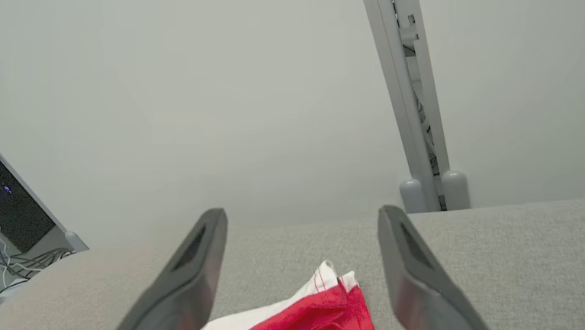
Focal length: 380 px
Could you tell me how far apart the spot at pixel (319, 198) and the spot at pixel (160, 176) really are (millimetres)? Just the number.
=> 366
Based on this photo, what's the distance between the spot at pixel (563, 329) and the spot at pixel (572, 125) (millimetres)? Just the number.
=> 422
I want to know how far the spot at pixel (507, 329) is from the spot at pixel (480, 296). In millimetres, please. Just the number.
=> 33
Could you check if the spot at pixel (319, 198) is closer to the camera than 1000 millimetres?
=> yes
What's the distance to the spot at pixel (480, 296) from the camera position (millimetres)? Just the number.
=> 265
Which has the larger depth value, the spot at pixel (160, 176) or the spot at pixel (273, 29)?
=> spot at pixel (160, 176)
